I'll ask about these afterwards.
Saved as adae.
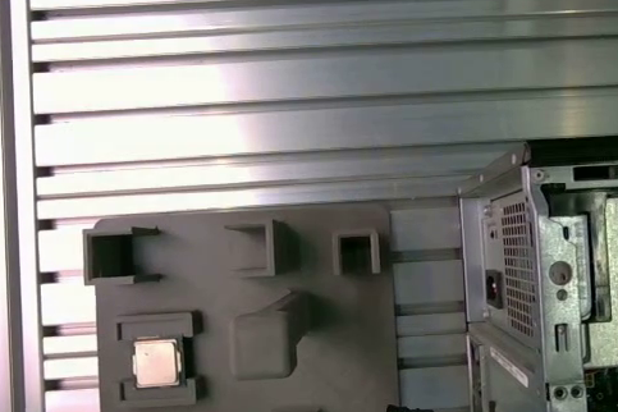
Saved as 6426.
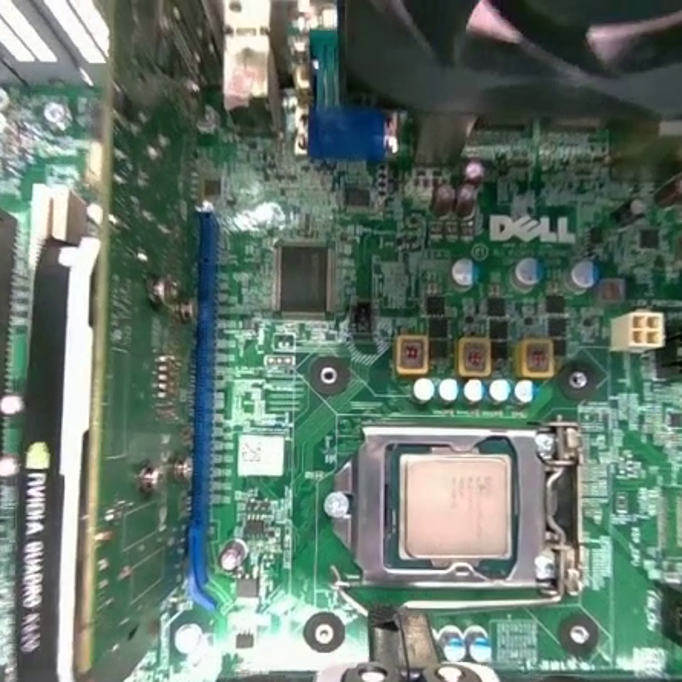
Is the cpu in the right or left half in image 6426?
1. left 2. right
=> 2. right
